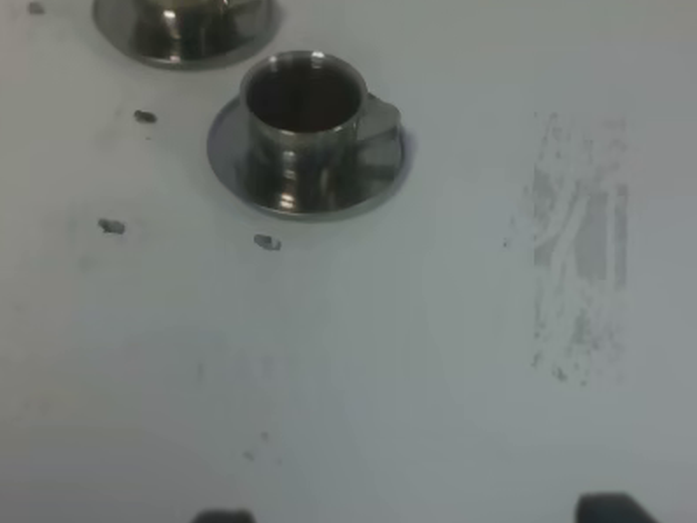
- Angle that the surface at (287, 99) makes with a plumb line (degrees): 67 degrees
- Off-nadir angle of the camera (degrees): 41 degrees
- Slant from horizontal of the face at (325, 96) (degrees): 25 degrees
